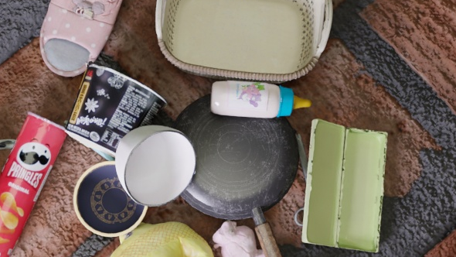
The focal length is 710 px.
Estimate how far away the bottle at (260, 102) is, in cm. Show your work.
Endpoints: (210, 96), (311, 103)
True size ~ 14.7 cm
Size in the image = sqrt((311 - 210)**2 + (103 - 96)**2) = 101 px
Distance = focal length * true size / size in the image = 710 * 14.7 / 101 = 103.3 cm
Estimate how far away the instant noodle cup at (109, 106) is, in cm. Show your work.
Endpoints: (82, 79), (152, 123)
True size ~ 12.3 cm
Size in the image = sqrt((152 - 82)**2 + (123 - 79)**2) = 83 px
Distance = focal length * true size / size in the image = 710 * 12.3 / 83 = 105.2 cm
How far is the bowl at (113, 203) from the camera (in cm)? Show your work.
Endpoints: (85, 170), (129, 232)
True size ~ 11.5 cm
Size in the image = sqrt((129 - 85)**2 + (232 - 170)**2) = 76 px
Distance = focal length * true size / size in the image = 710 * 11.5 / 76 = 107.4 cm
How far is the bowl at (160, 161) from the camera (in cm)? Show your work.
Endpoints: (155, 125), (155, 206)
True size ~ 11.6 cm
Size in the image = 206 - 125 = 81 px
Distance = focal length * true size / size in the image = 710 * 11.6 / 81 = 101.7 cm
